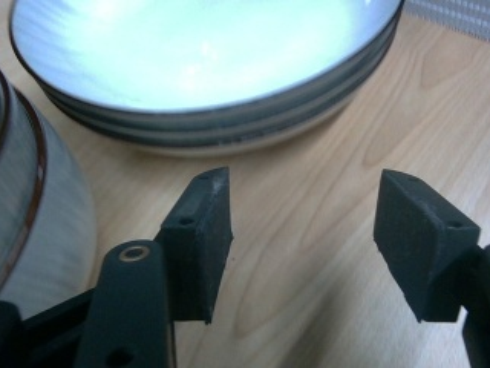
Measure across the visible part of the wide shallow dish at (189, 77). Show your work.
Real span: about 13.4 cm
Edge pixels: (35, 76), (366, 76)
Span in pixels = 366 - 35 = 331 px
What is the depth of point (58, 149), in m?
0.097
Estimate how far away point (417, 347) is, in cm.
11.5
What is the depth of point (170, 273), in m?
0.073
